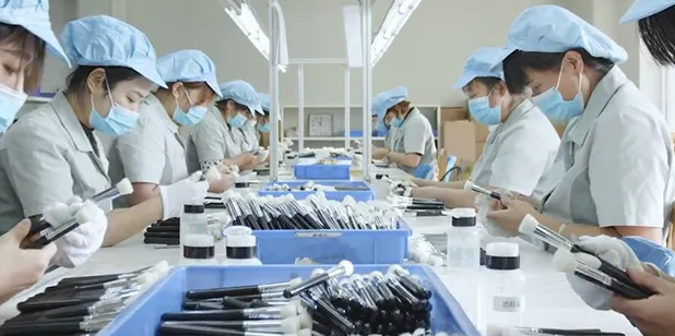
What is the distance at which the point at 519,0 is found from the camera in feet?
31.4

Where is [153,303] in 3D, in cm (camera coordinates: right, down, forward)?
(-27, 20, 97)

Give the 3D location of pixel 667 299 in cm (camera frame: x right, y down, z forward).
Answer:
(51, 20, 103)

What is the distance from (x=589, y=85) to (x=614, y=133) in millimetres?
321

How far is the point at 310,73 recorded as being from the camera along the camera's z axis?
986 cm

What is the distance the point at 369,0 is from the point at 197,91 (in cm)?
146

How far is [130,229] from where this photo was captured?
7.21 ft

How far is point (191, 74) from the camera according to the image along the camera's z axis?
158 inches

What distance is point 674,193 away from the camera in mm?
2052

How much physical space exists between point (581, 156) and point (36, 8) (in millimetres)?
1557

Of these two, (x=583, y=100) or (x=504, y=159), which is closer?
(x=583, y=100)

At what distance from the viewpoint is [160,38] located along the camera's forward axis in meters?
9.76

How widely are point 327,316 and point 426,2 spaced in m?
9.14

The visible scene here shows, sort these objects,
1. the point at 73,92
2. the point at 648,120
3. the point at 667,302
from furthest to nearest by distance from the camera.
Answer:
1. the point at 73,92
2. the point at 648,120
3. the point at 667,302

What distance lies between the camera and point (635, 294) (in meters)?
1.07

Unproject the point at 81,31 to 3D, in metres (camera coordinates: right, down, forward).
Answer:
(-0.93, -0.50, 2.40)

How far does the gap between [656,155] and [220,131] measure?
452 centimetres

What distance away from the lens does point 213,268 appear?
1.17 meters

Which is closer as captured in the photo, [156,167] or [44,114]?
[44,114]

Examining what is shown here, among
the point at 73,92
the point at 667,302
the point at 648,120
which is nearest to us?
the point at 667,302

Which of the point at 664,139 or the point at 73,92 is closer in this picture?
the point at 664,139

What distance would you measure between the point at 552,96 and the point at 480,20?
25.5ft

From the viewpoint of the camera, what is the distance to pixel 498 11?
9594 millimetres
